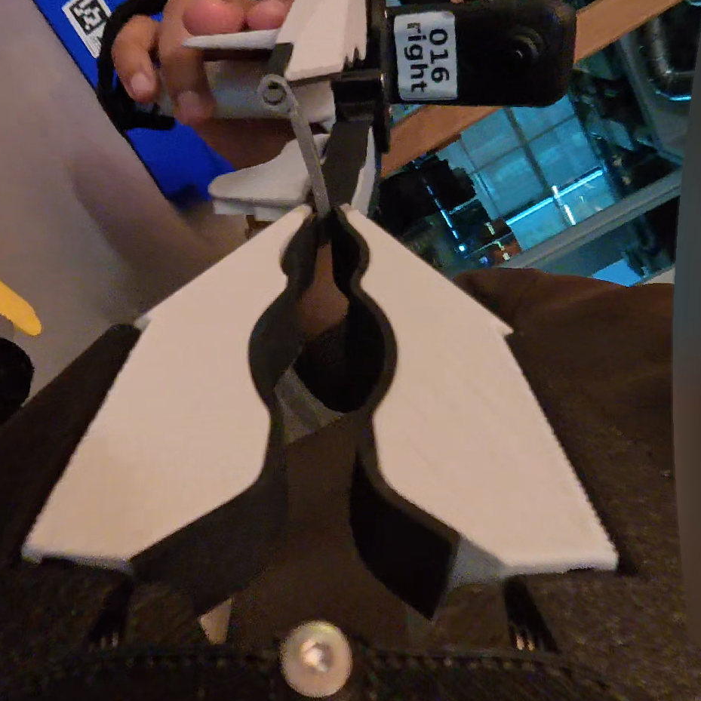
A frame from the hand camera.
**What's the camera depth reading for the point at (484, 488)?
A) 66.5 centimetres
B) 15.5 centimetres
C) 7.5 centimetres
D) 32.1 centimetres**
C

**What's nearer the camera in this picture, the point at (416, 265) or the point at (573, 653)?
A) the point at (573, 653)
B) the point at (416, 265)**
A

**how far away is the point at (343, 142) from the camera in this shot
A) 21.9 centimetres
B) 133.4 centimetres
C) 73.0 centimetres
D) 40.0 centimetres**
A

**Could you work out the distance between the point at (334, 397) and the point at (343, 142)?
A) 43.9 centimetres
B) 16.5 centimetres
C) 10.1 centimetres
D) 26.9 centimetres**
D

**Estimate, in the real 3D scene, the distance from the point at (445, 70) to the point at (413, 64).
A) 2.7 centimetres
B) 1.6 centimetres**
B

**What distance separates the point at (445, 70) from the camera?
A) 39.9 centimetres
B) 27.2 centimetres**
B

**Now find how far the point at (416, 265) is from the point at (484, 488).
A) 2.6 centimetres
B) 4.8 centimetres
C) 1.4 centimetres
D) 9.1 centimetres**
B

